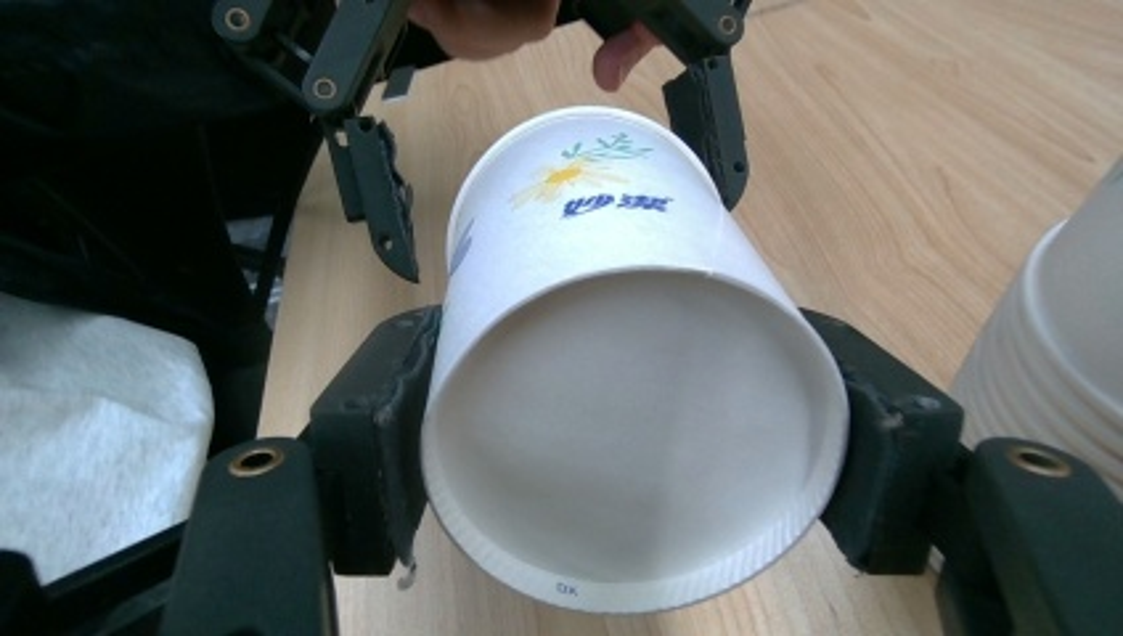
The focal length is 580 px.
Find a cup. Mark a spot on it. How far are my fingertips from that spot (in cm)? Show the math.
Where the fingertips would meet: at (605, 351), depth ≈ 11.2 cm
Cup: at (634, 430), depth ≈ 7.3 cm
Forward = object depth - fingertip depth = 7.3 - 11.2 = -3.9 cm
Right of the fingertips ≈ 0.1 cm
Down from the fingertips ≈ 0.8 cm
Distance = sqrt(forward^2 + right^2 + down^2) = sqrt((-3.9)^2 + 0.1^2 + 0.8^2) = 4.0 cm
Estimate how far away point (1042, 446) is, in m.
0.066
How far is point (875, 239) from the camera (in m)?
0.264
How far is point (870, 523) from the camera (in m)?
0.073
